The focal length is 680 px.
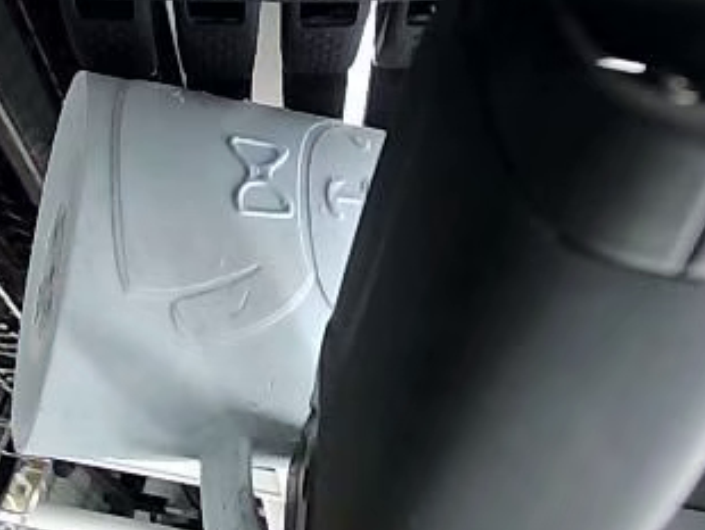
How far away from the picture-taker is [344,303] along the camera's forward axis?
0.213 feet

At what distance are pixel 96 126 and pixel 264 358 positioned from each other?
0.158ft

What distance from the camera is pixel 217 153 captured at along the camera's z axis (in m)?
0.117

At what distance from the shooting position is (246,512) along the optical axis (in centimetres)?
10.6

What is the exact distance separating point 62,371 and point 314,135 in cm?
6.0

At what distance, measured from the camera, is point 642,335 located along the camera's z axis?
0.048 meters

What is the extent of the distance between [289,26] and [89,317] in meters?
0.062

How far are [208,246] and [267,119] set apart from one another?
2.8 cm

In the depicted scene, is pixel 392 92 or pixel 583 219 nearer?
pixel 583 219

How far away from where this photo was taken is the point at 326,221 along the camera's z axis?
4.68 inches

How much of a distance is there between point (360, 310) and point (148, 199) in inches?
2.40

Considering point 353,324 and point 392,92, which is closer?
point 353,324

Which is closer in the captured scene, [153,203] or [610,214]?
[610,214]

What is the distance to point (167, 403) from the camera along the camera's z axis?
0.358ft

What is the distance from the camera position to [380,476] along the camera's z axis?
0.063 meters

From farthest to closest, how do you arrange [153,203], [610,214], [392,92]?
[392,92], [153,203], [610,214]

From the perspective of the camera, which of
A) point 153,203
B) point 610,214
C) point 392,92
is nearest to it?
point 610,214

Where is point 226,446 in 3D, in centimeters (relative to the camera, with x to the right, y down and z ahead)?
(-2.0, 2.9, 11.0)

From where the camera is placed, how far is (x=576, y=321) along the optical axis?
48mm

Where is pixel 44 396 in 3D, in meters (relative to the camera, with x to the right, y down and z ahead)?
(-0.049, 0.021, 0.106)

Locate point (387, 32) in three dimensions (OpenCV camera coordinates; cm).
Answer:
(0.6, -4.1, 11.7)

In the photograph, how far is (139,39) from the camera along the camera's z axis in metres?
0.112
